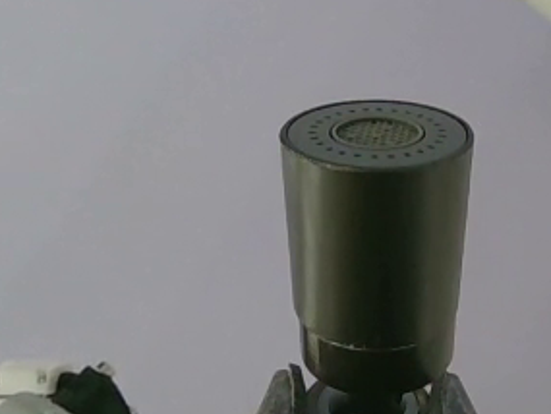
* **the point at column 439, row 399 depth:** 0.118m
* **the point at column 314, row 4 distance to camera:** 0.794m
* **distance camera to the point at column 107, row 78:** 0.745m
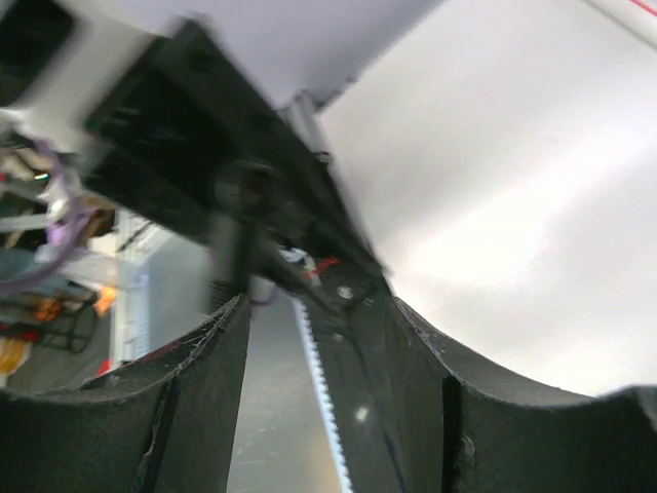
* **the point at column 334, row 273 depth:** 0.498m
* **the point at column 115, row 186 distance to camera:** 0.151m
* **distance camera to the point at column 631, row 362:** 0.301m
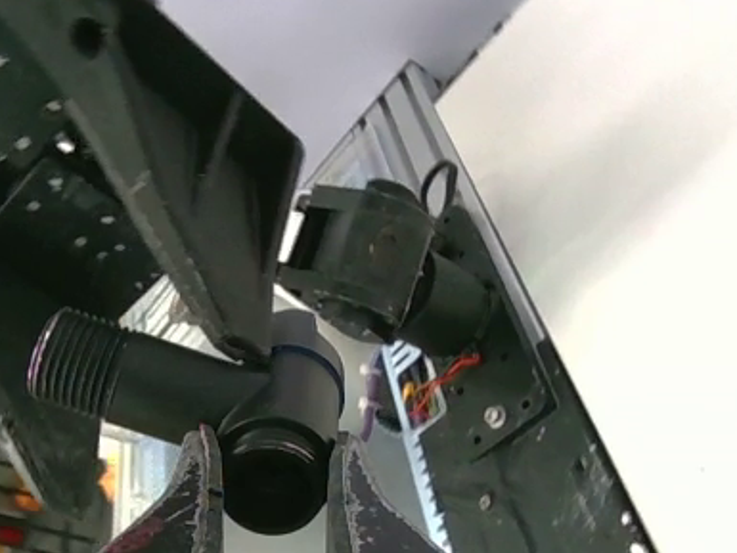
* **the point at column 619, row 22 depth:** 0.544m
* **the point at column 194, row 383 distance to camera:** 0.142m
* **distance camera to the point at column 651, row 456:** 0.393m
